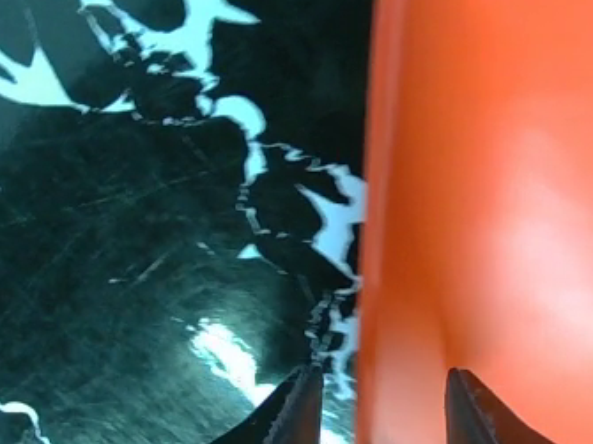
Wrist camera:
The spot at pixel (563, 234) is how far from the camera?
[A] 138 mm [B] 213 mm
A

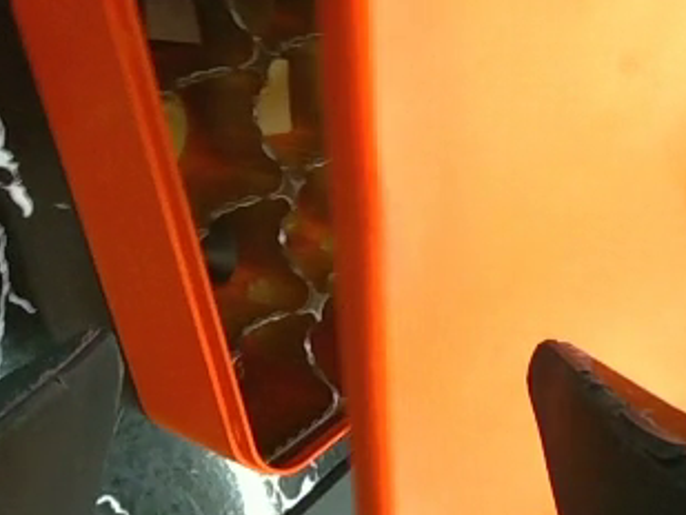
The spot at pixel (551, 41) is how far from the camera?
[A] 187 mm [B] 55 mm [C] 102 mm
A

